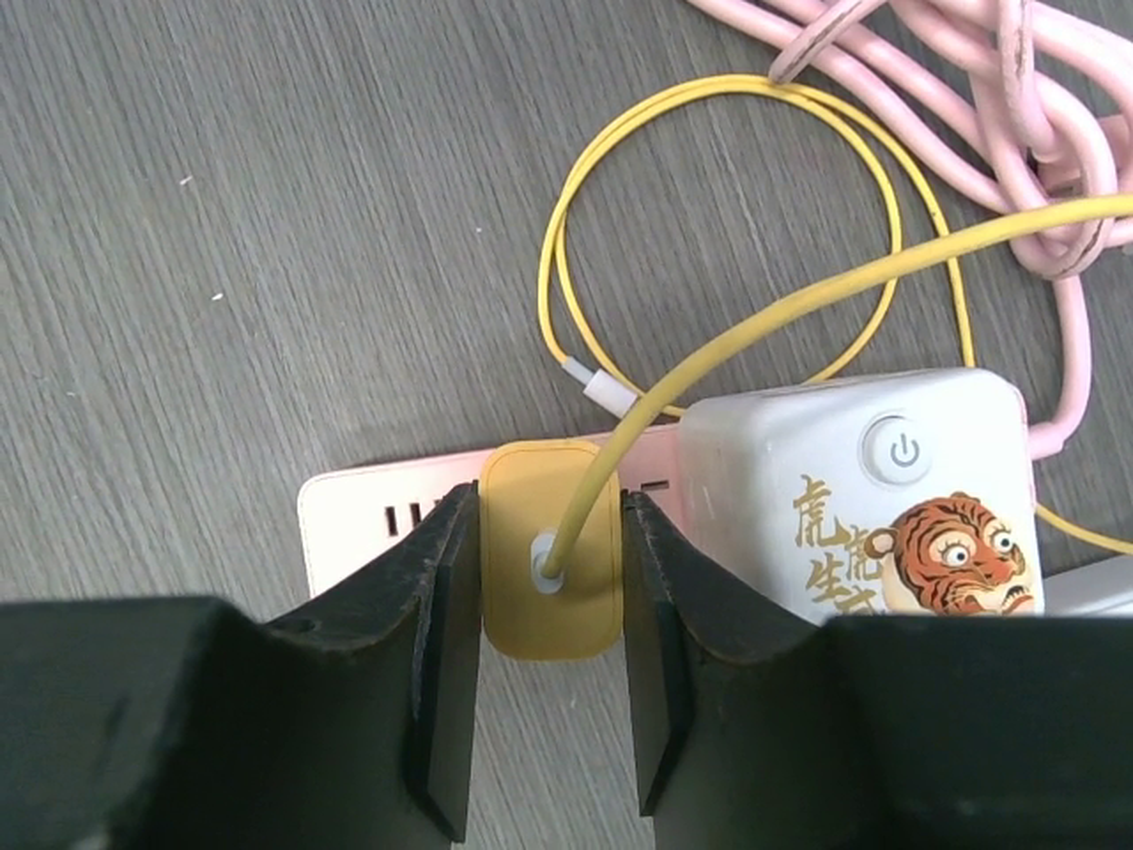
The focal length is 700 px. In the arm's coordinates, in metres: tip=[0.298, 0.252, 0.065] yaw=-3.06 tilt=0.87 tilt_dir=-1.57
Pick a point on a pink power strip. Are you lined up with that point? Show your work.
Pink power strip: at (356, 512)
Going straight down, the gripper lands at: (556, 507)
Error right in the picture ≈ -0.049 m
Error up in the picture ≈ -0.006 m
Picture right, in the arm's axes = (cos(yaw), sin(yaw)) = (cos(-3.06), sin(-3.06)) = (-0.997, -0.082)
Picture up, in the arm's axes = (-sin(yaw), cos(yaw)) = (0.082, -0.997)
Move = error right * picture right + error up * picture up = -0.049 * (-0.997, -0.082) + (-0.006) * (0.082, -0.997) = (0.048, 0.010) m
Target = tip + move = (0.298, 0.252) + (0.048, 0.010) = (0.346, 0.262) m
Length of the move = sqrt(0.048^2 + 0.010^2) = 0.049 m
Lined up (within 0.02 m)? 0.049 >= 0.02, so no
